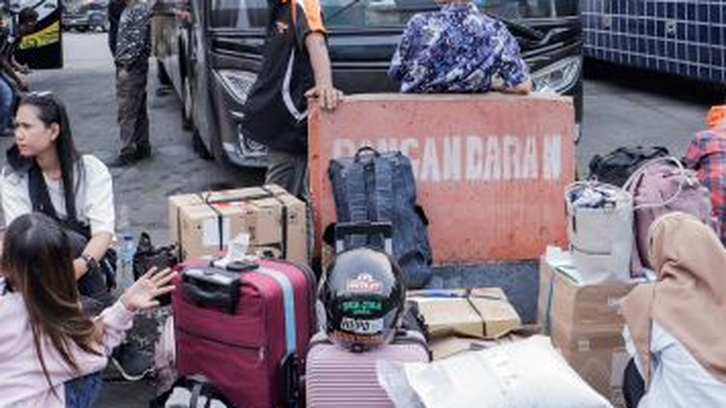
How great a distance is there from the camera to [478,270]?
5257mm

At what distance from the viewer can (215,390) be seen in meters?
3.81

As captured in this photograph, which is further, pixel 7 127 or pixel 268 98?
pixel 7 127

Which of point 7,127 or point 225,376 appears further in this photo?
point 7,127

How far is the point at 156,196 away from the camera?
816 cm

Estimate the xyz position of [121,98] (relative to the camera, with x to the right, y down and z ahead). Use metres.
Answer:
(-2.04, -0.89, 9.22)

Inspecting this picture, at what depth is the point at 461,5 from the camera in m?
5.13

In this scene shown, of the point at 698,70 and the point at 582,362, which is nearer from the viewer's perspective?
the point at 582,362

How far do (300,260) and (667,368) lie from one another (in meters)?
2.02

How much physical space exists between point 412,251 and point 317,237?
0.56 metres

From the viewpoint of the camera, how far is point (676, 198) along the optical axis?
4.70 metres

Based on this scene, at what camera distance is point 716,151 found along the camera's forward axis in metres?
5.03

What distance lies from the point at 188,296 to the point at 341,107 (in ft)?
4.97

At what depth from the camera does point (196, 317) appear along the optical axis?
3.92m

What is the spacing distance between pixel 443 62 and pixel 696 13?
23.1ft

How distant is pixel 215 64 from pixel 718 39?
6046mm

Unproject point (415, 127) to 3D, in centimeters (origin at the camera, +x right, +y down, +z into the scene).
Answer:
(25, -36, 518)

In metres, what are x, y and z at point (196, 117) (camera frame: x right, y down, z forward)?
(-1.41, -0.73, 9.23)

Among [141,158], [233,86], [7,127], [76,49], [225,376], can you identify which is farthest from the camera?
[76,49]

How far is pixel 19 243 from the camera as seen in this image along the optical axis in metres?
3.40

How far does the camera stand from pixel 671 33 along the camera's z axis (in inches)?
473

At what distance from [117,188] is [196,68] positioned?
1123 millimetres

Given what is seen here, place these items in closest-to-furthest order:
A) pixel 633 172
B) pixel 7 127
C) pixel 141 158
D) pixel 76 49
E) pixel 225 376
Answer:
pixel 225 376 < pixel 633 172 < pixel 141 158 < pixel 7 127 < pixel 76 49
